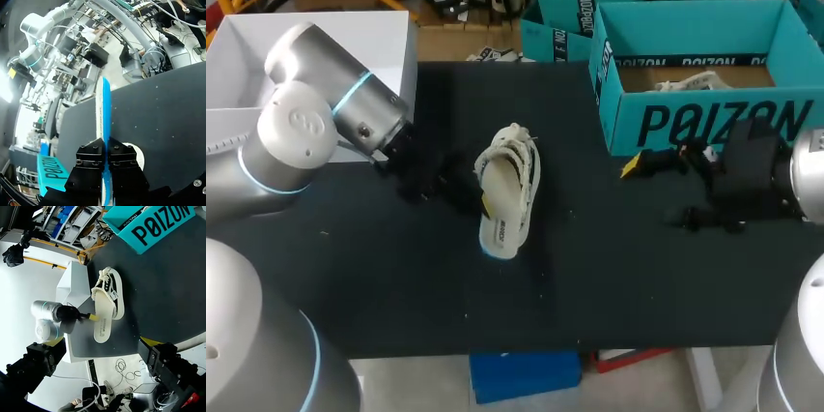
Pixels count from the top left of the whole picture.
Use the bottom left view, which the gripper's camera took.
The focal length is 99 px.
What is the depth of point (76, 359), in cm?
116.0
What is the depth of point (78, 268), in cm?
68.5
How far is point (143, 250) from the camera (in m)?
0.357
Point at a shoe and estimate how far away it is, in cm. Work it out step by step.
Position in the image: (111, 289)
Edge pixels: (94, 304), (124, 304)
Apparent size = 124 − 94 = 30 px
Actual size ≈ 12.2 cm
Depth = focal length × actual size / apparent size = 99 × 12.2 / 30 = 40.3 cm
